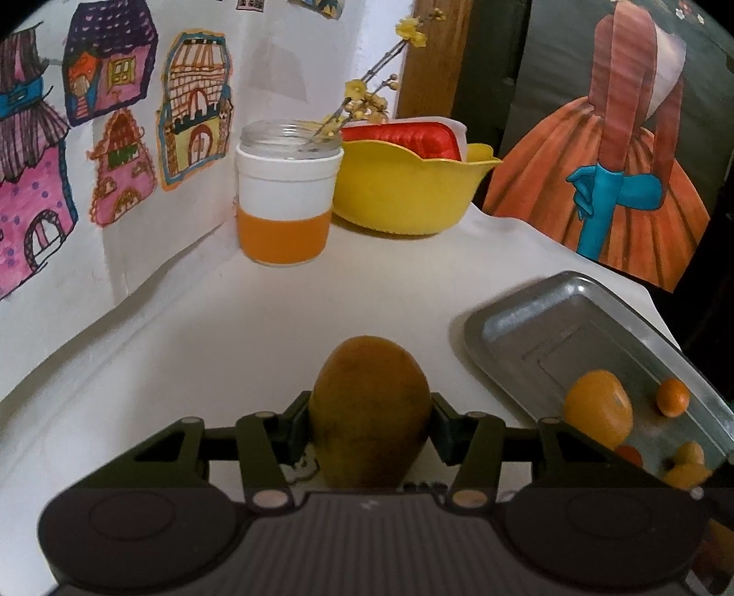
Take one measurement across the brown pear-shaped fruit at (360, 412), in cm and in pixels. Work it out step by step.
True size ≈ 4.5 cm
Endpoints: (309, 412), (430, 413)
Size in pixels = √((430 − 309)² + (413 − 412)²) = 121 px
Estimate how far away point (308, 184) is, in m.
0.229
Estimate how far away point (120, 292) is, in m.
0.151
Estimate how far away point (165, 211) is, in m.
0.175
